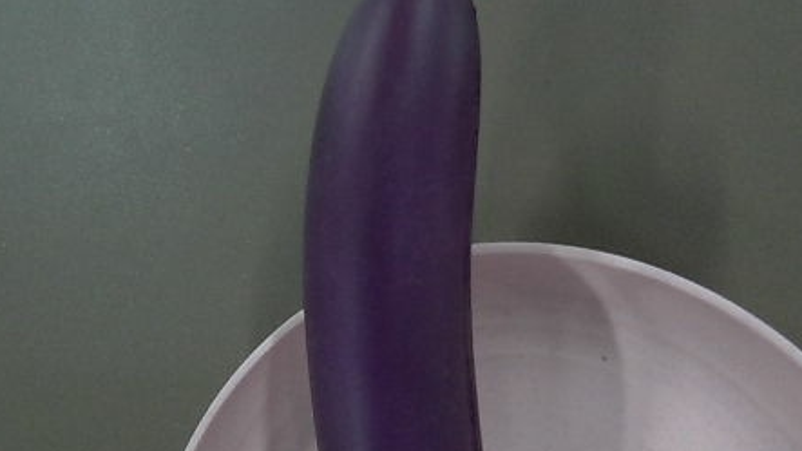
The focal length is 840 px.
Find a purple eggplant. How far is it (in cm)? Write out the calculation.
Pixel: (395, 136)
Edges: (307, 318), (470, 310)
Span in pixels = √((470 - 307)² + (318 - 310)²) = 163 px
Actual span ≈ 3.8 cm
Depth = focal length · actual span / span in pixels = 840 · 3.8 / 163 = 19.6 cm
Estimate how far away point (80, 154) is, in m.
0.307
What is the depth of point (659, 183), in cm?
24.3
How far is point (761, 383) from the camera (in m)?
0.207
